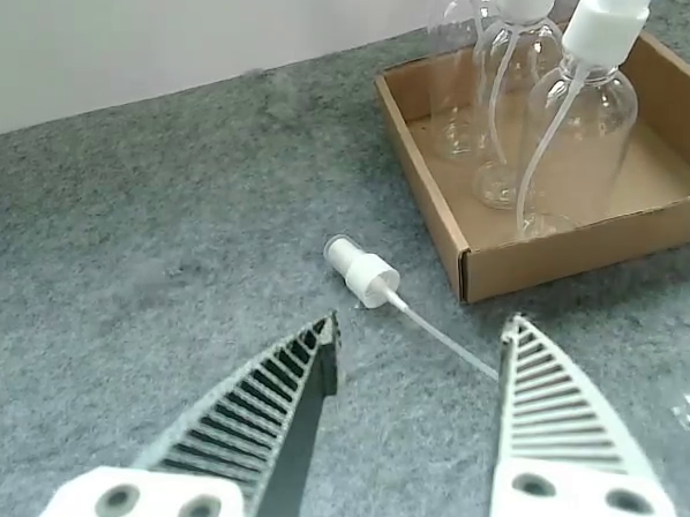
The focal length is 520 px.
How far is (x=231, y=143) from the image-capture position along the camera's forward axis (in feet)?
1.212

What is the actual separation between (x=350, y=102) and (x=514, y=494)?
1.103 ft

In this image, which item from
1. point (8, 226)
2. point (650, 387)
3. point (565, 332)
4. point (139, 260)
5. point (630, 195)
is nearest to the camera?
point (650, 387)

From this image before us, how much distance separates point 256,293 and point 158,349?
0.057 m

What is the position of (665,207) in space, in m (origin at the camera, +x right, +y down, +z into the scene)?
(0.136, -0.022, 0.220)

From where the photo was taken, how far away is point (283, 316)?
0.881 feet

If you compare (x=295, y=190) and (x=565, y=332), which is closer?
(x=565, y=332)

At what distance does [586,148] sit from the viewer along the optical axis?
0.688 ft

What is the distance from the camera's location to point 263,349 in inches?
10.19

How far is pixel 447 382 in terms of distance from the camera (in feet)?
0.755

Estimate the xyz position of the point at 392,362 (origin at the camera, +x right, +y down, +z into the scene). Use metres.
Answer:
(0.022, 0.048, 0.241)

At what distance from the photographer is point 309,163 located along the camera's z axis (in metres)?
0.341

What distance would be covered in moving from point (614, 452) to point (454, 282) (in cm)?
16.8

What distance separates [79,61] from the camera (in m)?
0.405

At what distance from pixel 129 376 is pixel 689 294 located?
268 mm

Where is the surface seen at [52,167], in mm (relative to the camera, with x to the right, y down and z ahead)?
(-218, -67, 391)

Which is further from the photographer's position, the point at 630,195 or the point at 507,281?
the point at 630,195

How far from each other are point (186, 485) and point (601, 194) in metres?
0.228

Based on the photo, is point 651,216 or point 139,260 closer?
point 651,216

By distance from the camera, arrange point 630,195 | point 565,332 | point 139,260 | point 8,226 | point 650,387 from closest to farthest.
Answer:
point 650,387
point 565,332
point 630,195
point 139,260
point 8,226

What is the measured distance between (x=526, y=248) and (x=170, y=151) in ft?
0.869

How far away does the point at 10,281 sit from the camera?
0.323 m

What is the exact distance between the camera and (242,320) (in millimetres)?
272
